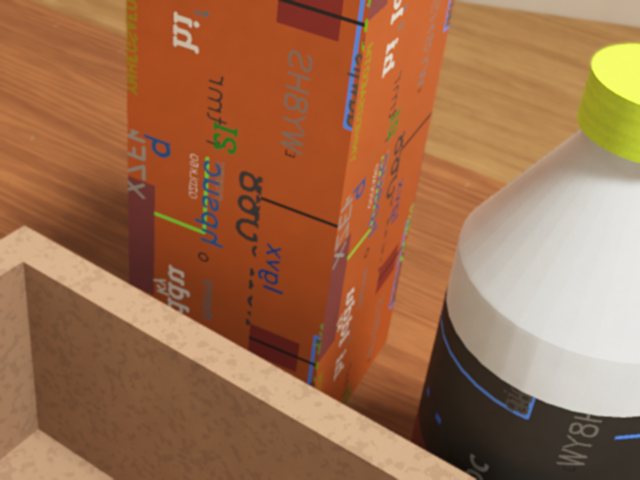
Estimate the real-world distance between the surface at (330, 264) and the surface at (582, 199).
A. 8.5 centimeters
B. 6.0 centimeters
=> A
For this image, determine the depth of the surface at (582, 199).
A. 47.4 centimeters
B. 10.7 centimeters
C. 22.6 centimeters
=> C
Of the surface at (550, 427) and the surface at (42, 475), which sits deeper in the scene?
A. the surface at (42, 475)
B. the surface at (550, 427)
=> A
What's the camera depth reading for the surface at (337, 75)?
A. 51.7 centimeters
B. 36.3 centimeters
C. 17.9 centimeters
D. 25.5 centimeters
=> D
what is distance between the surface at (390, 342) and the surface at (42, 475)
A. 56.0 centimeters
B. 35.2 centimeters
C. 14.0 centimeters
D. 22.2 centimeters
=> C
What's the depth to the surface at (330, 264)?
A. 15.1 centimeters
B. 55.3 centimeters
C. 28.9 centimeters
D. 105.9 centimeters
=> C
please estimate depth for the surface at (390, 342)
A. 188.5 centimeters
B. 86.5 centimeters
C. 39.7 centimeters
D. 18.2 centimeters
=> C
Give the depth of the surface at (199, 301) relative to the camera.
A. 32.1 centimeters
B. 20.7 centimeters
=> A
